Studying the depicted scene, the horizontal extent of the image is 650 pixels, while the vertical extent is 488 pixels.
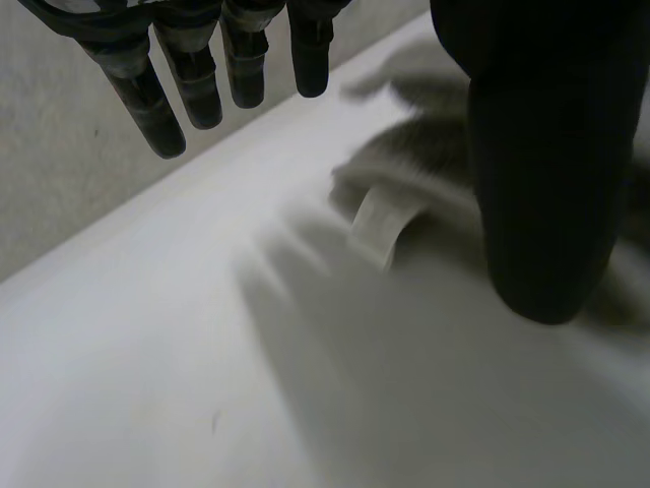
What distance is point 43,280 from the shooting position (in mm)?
491

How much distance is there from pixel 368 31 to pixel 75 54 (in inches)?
16.39

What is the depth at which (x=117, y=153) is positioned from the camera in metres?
0.564

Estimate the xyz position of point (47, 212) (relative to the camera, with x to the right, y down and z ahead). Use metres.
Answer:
(-0.395, -0.049, 0.560)

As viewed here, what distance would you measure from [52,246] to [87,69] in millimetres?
254

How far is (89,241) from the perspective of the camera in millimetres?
523

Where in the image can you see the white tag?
(385, 223)

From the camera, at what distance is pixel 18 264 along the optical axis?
0.570m

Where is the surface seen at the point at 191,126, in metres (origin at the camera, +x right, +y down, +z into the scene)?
(-0.198, -0.178, 0.585)

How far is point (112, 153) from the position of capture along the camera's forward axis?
22.11 inches

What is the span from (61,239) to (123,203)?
102 millimetres

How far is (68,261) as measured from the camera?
1.649ft

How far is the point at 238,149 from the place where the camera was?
528mm

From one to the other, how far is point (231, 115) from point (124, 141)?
156 mm

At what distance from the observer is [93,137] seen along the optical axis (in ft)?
1.795
